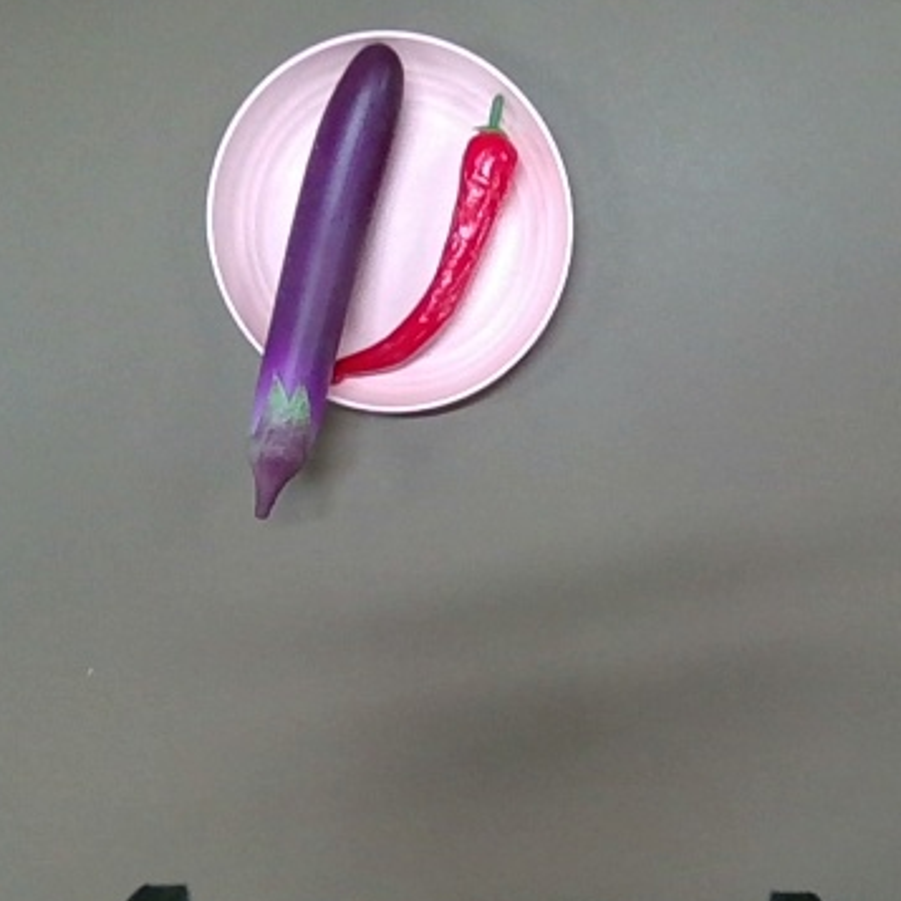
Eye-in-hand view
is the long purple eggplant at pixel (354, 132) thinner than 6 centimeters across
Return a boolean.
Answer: true
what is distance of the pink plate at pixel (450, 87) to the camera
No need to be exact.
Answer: 52 centimeters
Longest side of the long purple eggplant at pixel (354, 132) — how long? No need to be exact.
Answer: 25 centimeters
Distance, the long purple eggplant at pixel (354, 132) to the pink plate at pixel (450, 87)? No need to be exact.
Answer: 6 centimeters
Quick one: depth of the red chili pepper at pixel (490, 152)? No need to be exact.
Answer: 51 centimeters
